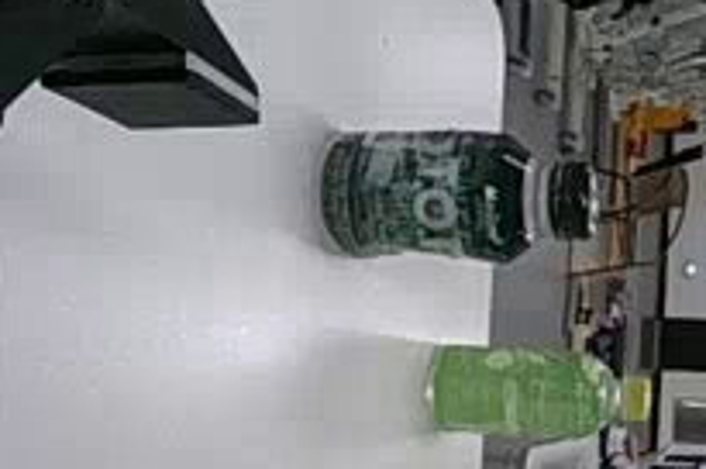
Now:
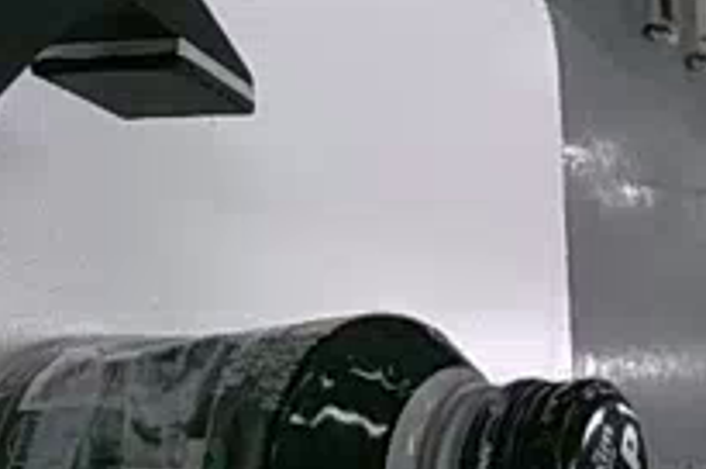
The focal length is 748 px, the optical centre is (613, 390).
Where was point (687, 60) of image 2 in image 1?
[536, 95]
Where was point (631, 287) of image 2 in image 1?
hidden
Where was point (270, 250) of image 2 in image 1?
[396, 122]
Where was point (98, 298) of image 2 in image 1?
[352, 118]
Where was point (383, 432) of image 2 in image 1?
[523, 165]
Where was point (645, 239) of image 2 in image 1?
hidden
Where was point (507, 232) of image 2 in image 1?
hidden
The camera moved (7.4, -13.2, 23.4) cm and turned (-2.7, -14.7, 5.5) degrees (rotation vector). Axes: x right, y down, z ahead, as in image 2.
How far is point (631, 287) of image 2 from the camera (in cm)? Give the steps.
In image 1: hidden, so can't triangulate
Depth by eye: about 294.9 cm
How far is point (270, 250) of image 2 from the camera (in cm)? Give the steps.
In image 1: (396, 122)
Lens distortion: small
With the camera's turn undone = (396, 122) rotated by (2.7, 14.7, -5.5) degrees = (566, 107)
Shift in x = 566 - 270 = 296 px
Pixels from centre = 566 - 613 = -47 px
Depth = (focal length * move right - pixels from centre * move ahead) / shift = (748 * 7.4 - (-47) * 23.4) / 296 = (5535.2 - (-1099.8)) / 296 = 6635 / 296 = 22.4 cm
